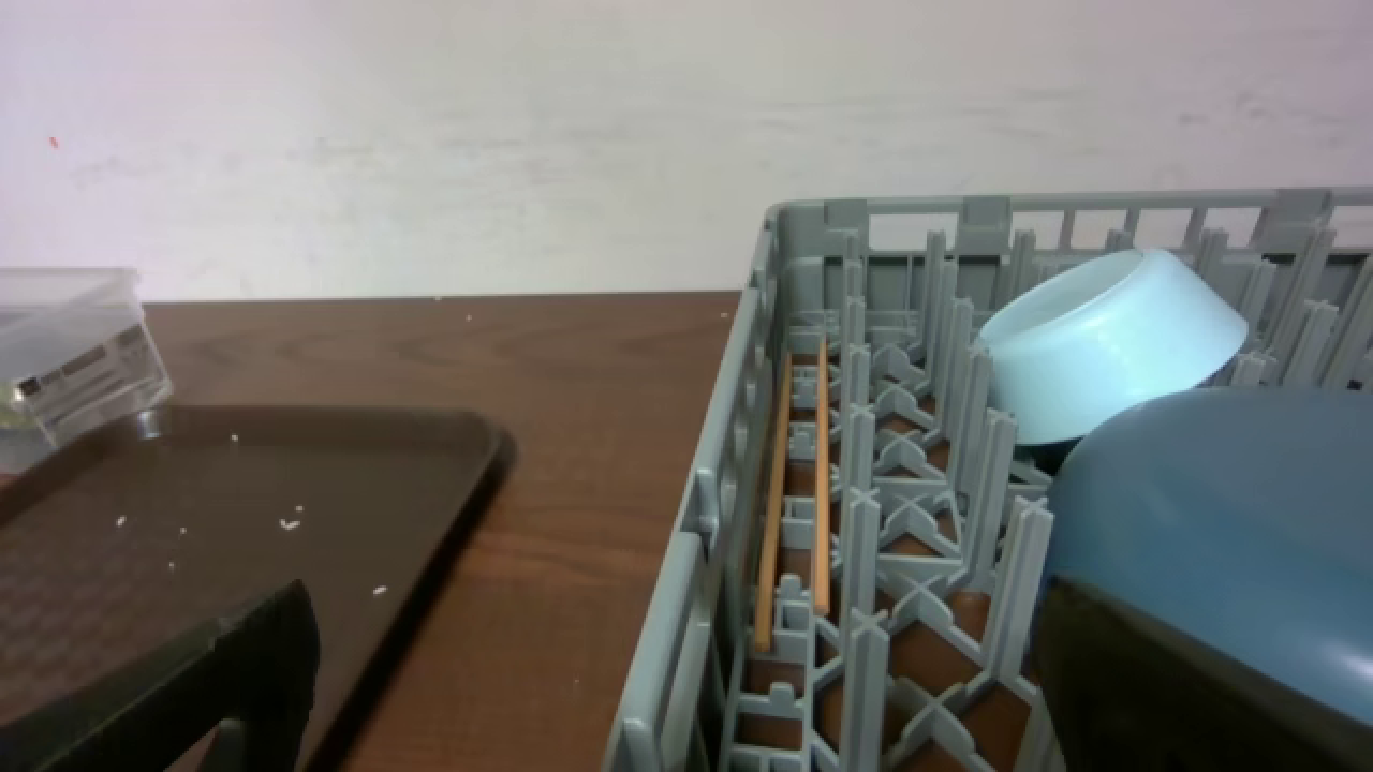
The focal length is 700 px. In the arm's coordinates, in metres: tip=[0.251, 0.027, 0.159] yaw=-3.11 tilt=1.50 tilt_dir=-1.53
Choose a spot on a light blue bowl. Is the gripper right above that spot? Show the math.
Light blue bowl: pixel (1213, 490)
Going straight down, the gripper lands: below the image
Error right in the image ≈ 0.150 m
Error up in the image ≈ 0.097 m
Image right, in the arm's axes = (cos(yaw), sin(yaw)) = (cos(-3.11), sin(-3.11)) = (-1.000, -0.032)
Image up, in the arm's axes = (-sin(yaw), cos(yaw)) = (0.032, -1.000)
Move = error right × image right + error up × image up = 0.150 × (-1.000, -0.032) + 0.097 × (0.032, -1.000) = (-0.147, -0.102) m
Target = tip + move = (0.251, 0.027) + (-0.147, -0.102) = (0.104, -0.075) m
Length of the move = √((-0.147)² + (-0.102)²) = 0.179 m
Lined up (within 0.02 m)? 0.179 ≥ 0.02, so no
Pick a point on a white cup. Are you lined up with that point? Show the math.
White cup: pixel (1123, 331)
Going straight down, the gripper lands: below the image
Error right in the image ≈ 0.179 m
Error up in the image ≈ 0.199 m
Image right, in the arm's axes = (cos(yaw), sin(yaw)) = (cos(-3.11), sin(-3.11)) = (-1.000, -0.032)
Image up, in the arm's axes = (-sin(yaw), cos(yaw)) = (0.032, -1.000)
Move = error right × image right + error up × image up = 0.179 × (-1.000, -0.032) + 0.199 × (0.032, -1.000) = (-0.173, -0.205) m
Target = tip + move = (0.251, 0.027) + (-0.173, -0.205) = (0.078, -0.178) m
Length of the move = √((-0.173)² + (-0.205)²) = 0.268 m
Lined up (within 0.02 m)? 0.268 ≥ 0.02, so no
